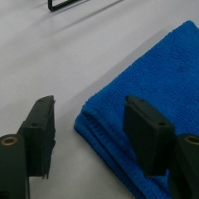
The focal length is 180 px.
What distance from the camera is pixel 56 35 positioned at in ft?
0.54

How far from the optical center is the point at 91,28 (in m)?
0.18

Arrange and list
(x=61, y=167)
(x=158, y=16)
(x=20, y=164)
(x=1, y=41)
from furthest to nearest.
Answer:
(x=158, y=16) > (x=1, y=41) > (x=61, y=167) > (x=20, y=164)

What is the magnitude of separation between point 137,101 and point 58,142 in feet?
0.20

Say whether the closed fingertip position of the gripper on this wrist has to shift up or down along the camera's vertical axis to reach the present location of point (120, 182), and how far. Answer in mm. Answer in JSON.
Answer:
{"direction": "down", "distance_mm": 46}

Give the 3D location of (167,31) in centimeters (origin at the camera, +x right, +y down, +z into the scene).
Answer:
(7.0, -7.3, 20.5)

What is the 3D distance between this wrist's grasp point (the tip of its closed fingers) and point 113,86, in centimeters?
2.3

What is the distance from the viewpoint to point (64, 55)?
155mm

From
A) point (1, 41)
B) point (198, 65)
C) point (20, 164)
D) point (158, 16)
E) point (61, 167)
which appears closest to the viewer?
point (20, 164)

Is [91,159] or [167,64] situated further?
[167,64]

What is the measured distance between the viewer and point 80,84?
14.6 centimetres

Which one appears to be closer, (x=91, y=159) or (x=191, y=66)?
(x=91, y=159)

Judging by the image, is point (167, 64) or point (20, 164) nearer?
point (20, 164)

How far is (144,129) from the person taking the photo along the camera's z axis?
0.08 meters

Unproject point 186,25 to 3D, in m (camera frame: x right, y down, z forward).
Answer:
(0.081, -0.071, 0.185)

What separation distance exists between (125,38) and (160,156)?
0.447 feet

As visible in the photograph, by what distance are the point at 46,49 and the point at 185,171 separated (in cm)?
13.5

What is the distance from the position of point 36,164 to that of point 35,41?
0.12 meters

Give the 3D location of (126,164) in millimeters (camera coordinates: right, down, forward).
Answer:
(15, 37, 104)

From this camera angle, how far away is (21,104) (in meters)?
0.12

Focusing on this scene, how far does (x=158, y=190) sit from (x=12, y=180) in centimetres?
7.6

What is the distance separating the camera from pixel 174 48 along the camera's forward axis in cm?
16.7

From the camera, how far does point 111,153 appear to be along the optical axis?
10.9cm

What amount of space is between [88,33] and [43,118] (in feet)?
0.41

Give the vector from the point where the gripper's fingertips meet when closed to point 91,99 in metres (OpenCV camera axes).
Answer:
(0.004, -0.008, -0.012)

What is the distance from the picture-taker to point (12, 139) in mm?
64

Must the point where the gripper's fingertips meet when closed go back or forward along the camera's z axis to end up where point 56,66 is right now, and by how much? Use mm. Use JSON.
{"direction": "forward", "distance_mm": 34}
